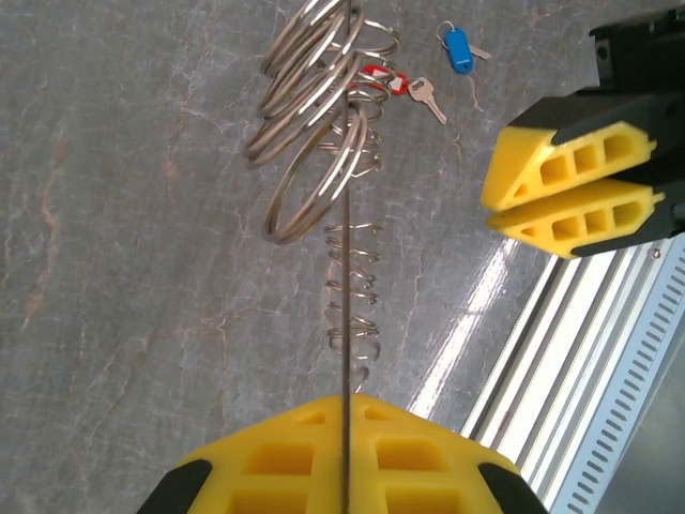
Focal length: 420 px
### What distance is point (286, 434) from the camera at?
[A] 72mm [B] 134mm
A

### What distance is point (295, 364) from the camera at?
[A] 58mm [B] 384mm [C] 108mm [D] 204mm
B

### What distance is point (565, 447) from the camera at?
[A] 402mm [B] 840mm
A

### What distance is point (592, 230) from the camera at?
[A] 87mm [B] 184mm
B

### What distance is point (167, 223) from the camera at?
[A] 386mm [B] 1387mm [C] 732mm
A

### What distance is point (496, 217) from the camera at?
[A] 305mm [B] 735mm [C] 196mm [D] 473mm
C

